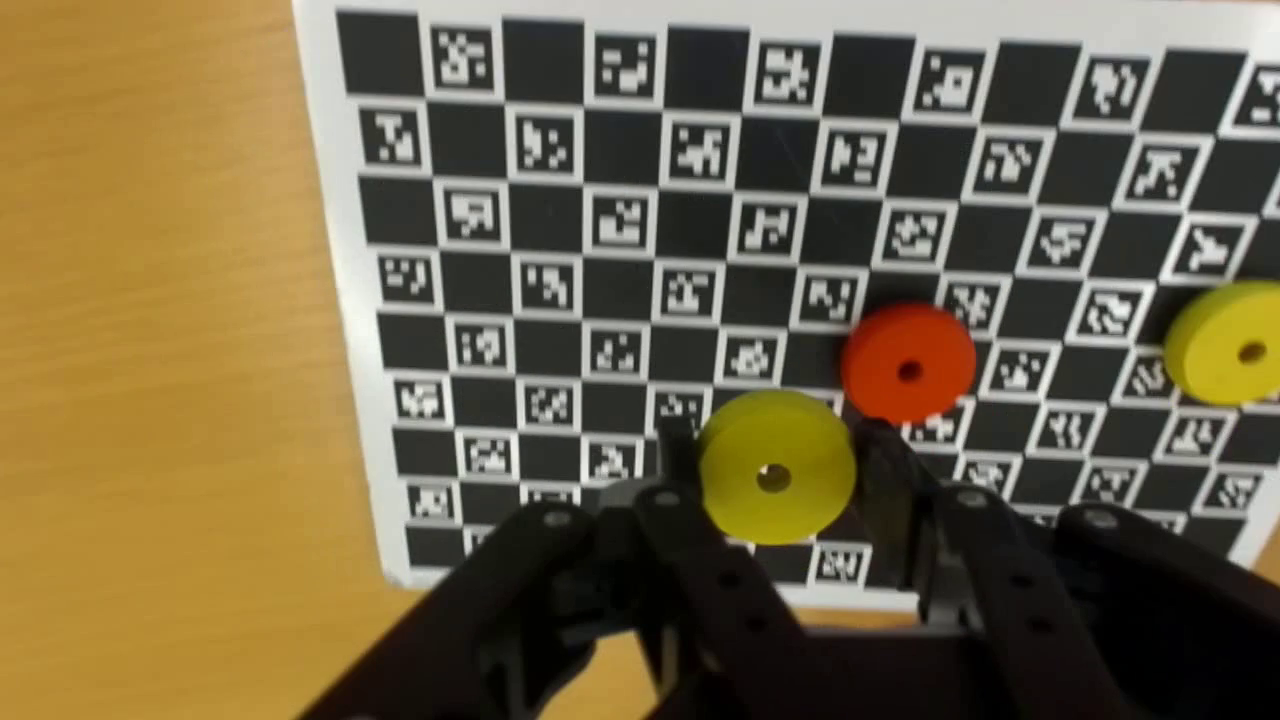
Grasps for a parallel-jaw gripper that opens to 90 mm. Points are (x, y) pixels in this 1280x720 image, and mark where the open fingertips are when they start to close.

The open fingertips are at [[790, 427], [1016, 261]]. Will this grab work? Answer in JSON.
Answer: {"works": true}

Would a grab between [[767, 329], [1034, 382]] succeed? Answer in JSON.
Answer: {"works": true}

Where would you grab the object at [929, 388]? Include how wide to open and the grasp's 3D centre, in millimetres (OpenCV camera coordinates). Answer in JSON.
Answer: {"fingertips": [[812, 406], [998, 300]], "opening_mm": 59, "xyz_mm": [75, -3, 213]}

